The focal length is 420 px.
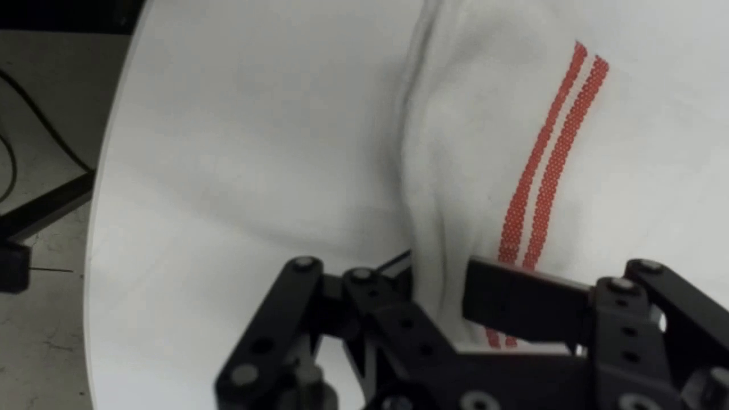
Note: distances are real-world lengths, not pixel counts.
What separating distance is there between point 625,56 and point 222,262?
0.716 feet

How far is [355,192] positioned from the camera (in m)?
0.218

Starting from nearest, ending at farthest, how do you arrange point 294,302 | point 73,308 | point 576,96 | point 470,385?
point 470,385 → point 294,302 → point 576,96 → point 73,308

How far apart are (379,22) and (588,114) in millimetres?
102

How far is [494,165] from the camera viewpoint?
0.184 metres

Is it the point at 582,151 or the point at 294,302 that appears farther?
the point at 582,151

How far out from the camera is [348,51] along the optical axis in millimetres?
195

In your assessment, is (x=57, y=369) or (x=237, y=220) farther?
(x=57, y=369)

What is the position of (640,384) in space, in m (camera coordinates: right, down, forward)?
(0.050, 0.033, 0.076)

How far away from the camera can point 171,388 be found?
0.257 m

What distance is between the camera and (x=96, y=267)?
220 mm

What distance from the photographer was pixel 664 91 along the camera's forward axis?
0.613 feet

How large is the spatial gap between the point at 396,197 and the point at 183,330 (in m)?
0.145

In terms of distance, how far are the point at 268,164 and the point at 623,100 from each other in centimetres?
16.8

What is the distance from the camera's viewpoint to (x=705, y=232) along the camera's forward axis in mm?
207

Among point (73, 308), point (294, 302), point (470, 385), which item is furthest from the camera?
point (73, 308)

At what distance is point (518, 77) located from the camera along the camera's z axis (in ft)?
0.583

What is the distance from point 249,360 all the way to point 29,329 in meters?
1.412

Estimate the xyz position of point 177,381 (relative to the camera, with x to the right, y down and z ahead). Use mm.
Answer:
(-115, 107, 255)

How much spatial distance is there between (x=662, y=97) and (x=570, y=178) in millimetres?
53

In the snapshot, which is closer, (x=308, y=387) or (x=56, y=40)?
(x=308, y=387)

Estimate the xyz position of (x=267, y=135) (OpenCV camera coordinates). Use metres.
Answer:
(-0.049, -0.035, 0.205)

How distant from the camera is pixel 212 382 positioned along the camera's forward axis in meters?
0.258
